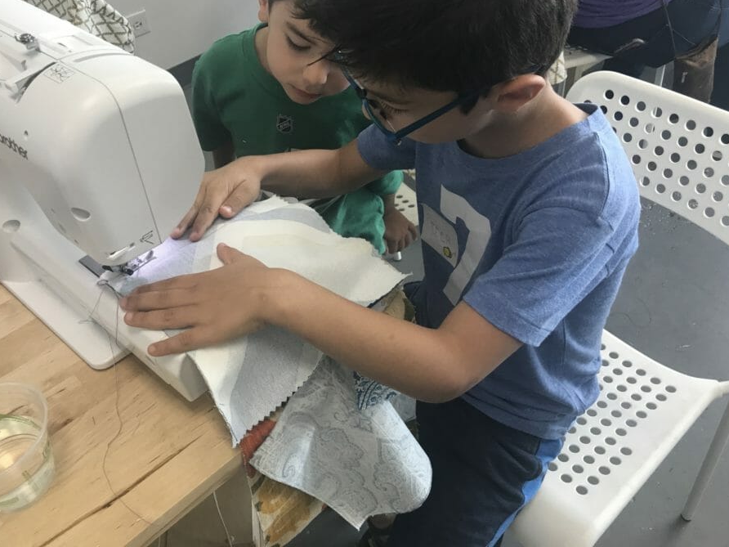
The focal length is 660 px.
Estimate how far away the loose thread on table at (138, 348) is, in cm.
72.5
